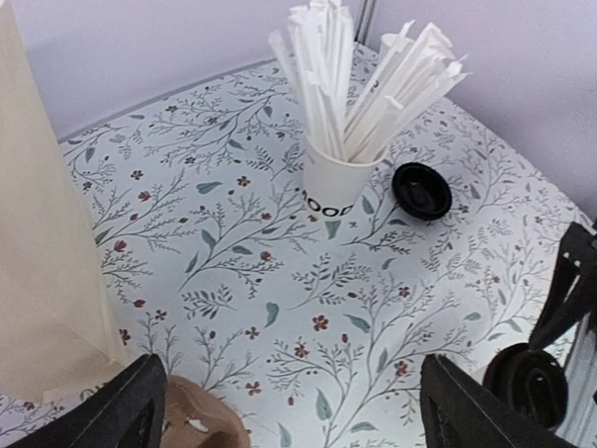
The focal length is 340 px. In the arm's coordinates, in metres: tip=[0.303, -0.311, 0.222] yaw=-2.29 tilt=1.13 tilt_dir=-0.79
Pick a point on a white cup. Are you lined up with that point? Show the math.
White cup: pixel (335, 183)
Where the gripper would land if it went straight down: (257, 415)
Gap right in the image: about 0.064 m
Gap up in the image: about 0.213 m
Image right, in the arm's axes = (cos(yaw), sin(yaw)) = (cos(-2.29), sin(-2.29)) = (-0.659, -0.752)
Image up, in the arm's axes = (-sin(yaw), cos(yaw)) = (0.752, -0.659)
Move = gap right * image right + gap up * image up = 0.064 * (-0.659, -0.752) + 0.213 * (0.752, -0.659) = (0.118, -0.188) m
Target = tip + move = (0.303, -0.311) + (0.118, -0.188) = (0.421, -0.499) m
Length of the move = sqrt(0.118^2 + (-0.188)^2) = 0.222 m
Lined up (within 0.02 m)? 0.222 >= 0.02, so no
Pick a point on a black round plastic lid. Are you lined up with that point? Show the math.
Black round plastic lid: pixel (526, 379)
Where the gripper would land if it went straight down: (257, 415)
Gap right in the image: about 0.183 m
Gap up in the image: about -0.002 m
Image right, in the arm's axes = (cos(yaw), sin(yaw)) = (cos(-2.29), sin(-2.29)) = (-0.659, -0.752)
Image up, in the arm's axes = (-sin(yaw), cos(yaw)) = (0.752, -0.659)
Move = gap right * image right + gap up * image up = 0.183 * (-0.659, -0.752) + (-0.002) * (0.752, -0.659) = (-0.122, -0.136) m
Target = tip + move = (0.303, -0.311) + (-0.122, -0.136) = (0.181, -0.447) m
Length of the move = sqrt((-0.122)^2 + (-0.136)^2) = 0.183 m
Lined up (within 0.02 m)? 0.183 >= 0.02, so no
